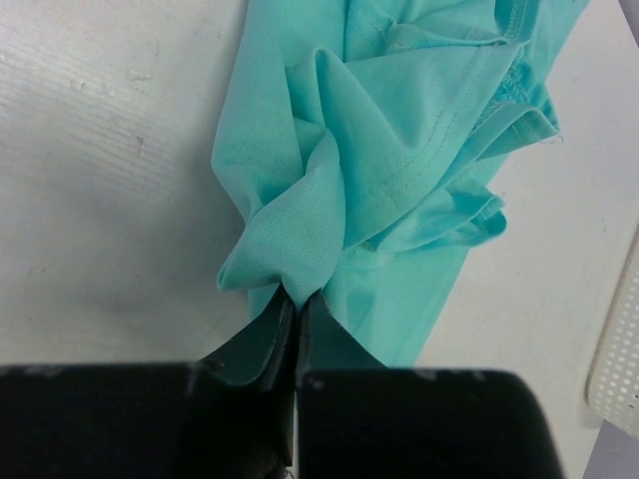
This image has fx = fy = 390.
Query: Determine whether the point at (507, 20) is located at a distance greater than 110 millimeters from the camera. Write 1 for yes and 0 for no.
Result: 1
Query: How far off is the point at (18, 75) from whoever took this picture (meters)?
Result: 0.135 meters, roughly.
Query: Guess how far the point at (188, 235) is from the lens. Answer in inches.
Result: Close to 7.1 inches.
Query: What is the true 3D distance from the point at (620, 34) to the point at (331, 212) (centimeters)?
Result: Around 41.1 centimeters, point to point.
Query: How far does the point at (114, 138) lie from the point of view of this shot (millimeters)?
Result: Estimated at 155 millimeters.
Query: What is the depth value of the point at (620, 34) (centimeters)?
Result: Somewhere near 36.8 centimeters.
